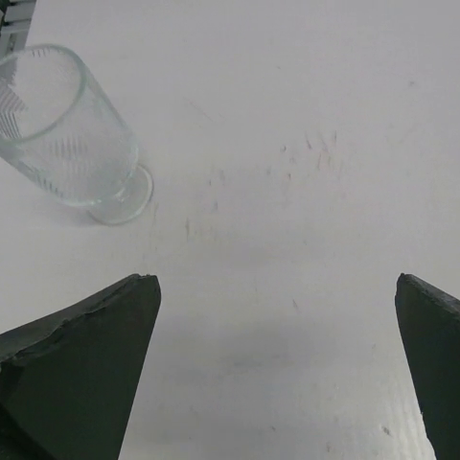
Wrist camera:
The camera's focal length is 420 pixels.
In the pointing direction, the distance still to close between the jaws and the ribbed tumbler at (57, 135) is 9.3 cm.
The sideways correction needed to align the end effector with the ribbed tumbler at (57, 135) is 11.3 cm to the left.
